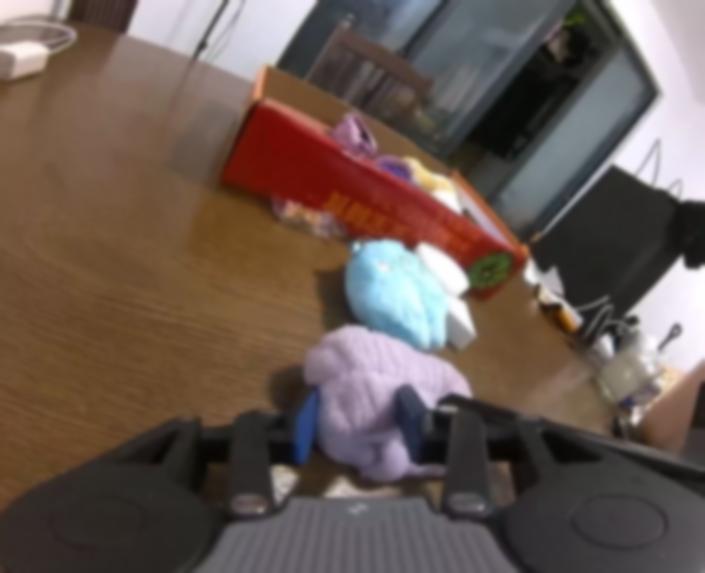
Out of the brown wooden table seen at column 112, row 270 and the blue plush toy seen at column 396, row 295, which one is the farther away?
the blue plush toy
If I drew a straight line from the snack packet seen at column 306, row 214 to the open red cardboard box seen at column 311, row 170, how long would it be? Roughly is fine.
35 mm
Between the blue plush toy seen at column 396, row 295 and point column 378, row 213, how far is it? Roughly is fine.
110 mm
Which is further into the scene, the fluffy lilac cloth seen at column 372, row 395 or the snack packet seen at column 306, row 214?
the snack packet
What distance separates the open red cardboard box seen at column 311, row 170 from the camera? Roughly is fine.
274 mm
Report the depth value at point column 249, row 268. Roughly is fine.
218 mm
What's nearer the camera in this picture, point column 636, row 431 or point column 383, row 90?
point column 636, row 431
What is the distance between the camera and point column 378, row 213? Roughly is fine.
311 mm
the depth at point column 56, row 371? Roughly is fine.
107 mm
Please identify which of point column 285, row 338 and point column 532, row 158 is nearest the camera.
point column 285, row 338
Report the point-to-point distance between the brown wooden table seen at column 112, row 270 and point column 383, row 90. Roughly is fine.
1455 mm
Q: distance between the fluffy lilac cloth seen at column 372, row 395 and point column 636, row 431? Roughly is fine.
550 mm
